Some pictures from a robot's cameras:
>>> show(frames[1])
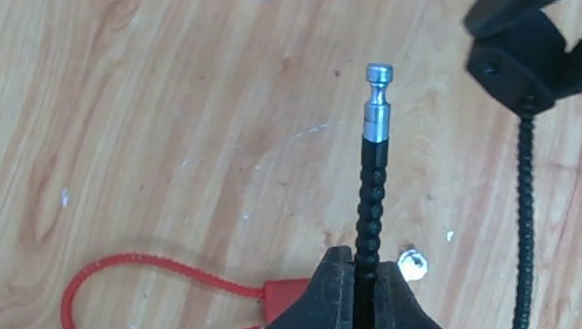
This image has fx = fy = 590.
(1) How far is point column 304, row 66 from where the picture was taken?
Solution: 359 mm
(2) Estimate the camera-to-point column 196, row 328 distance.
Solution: 331 mm
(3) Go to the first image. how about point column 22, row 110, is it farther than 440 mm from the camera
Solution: no
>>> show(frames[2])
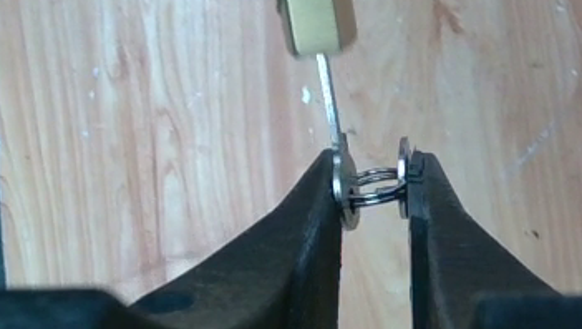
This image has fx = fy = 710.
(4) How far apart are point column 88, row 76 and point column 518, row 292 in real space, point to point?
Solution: 282 mm
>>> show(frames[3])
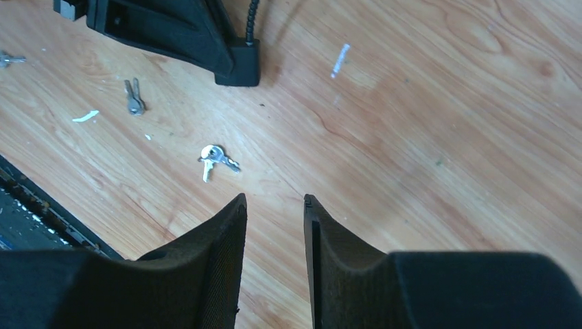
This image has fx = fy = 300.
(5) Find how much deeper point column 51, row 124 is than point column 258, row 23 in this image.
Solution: 71 mm
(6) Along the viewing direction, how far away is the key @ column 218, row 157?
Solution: 263 mm
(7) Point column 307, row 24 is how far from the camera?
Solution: 222 mm
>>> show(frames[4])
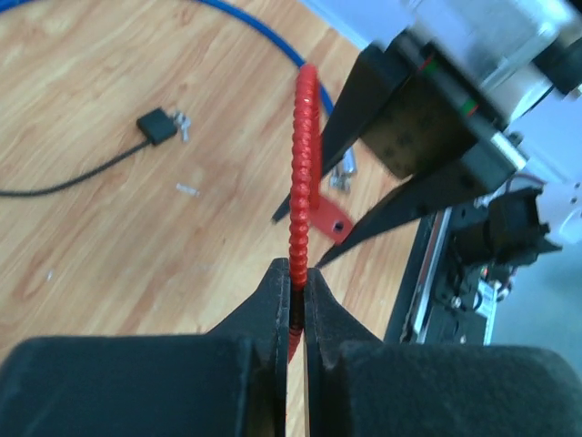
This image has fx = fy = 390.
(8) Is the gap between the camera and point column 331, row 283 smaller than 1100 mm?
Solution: yes
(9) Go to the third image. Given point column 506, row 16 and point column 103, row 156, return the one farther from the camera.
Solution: point column 103, row 156
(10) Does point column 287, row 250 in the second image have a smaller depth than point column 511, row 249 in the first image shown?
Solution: yes
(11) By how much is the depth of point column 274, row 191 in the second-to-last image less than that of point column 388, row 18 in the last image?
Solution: 412 mm
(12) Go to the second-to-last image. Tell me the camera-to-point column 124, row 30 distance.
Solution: 178 mm
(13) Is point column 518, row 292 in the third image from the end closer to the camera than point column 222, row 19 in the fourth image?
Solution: yes
